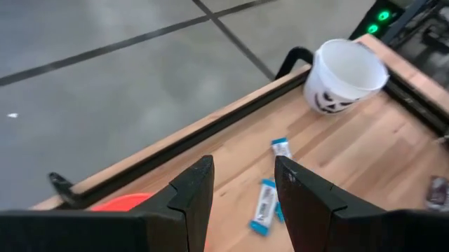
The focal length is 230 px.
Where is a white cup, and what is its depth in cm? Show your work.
Pixel: (348, 76)
Opposite edges: (325, 43), (355, 101)
Size in pixels = √((355 - 325)² + (101 - 43)²) = 65 px
Physical size ≈ 14.2 cm
Depth = focal length × physical size / size in pixels = 230 × 14.2 / 65 = 50.2 cm
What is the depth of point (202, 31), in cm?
195.0
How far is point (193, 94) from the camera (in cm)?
159.1
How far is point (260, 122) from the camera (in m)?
0.499
